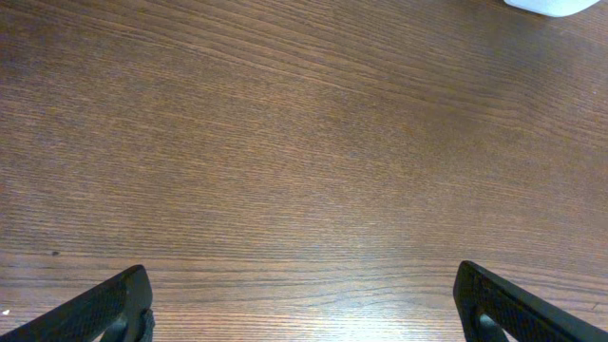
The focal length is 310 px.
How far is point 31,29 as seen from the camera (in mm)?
188

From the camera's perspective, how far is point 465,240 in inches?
10.77

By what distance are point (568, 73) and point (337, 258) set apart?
29.9cm

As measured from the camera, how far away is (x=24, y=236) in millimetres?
187

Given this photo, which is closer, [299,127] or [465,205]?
[299,127]

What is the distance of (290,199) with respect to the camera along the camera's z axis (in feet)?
0.759

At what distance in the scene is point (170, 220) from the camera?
0.687ft

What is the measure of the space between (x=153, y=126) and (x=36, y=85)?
0.231ft

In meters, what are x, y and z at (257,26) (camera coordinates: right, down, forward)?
(-0.034, -0.107, 0.225)

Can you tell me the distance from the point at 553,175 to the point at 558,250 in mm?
75

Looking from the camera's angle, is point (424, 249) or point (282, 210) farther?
point (424, 249)

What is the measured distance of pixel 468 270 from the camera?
0.295ft

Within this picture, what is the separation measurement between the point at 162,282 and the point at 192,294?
0.022 meters

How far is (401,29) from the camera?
256mm

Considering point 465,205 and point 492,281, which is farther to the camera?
point 465,205

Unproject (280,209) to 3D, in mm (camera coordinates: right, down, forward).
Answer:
(-17, 28, 229)

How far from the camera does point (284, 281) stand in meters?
0.231
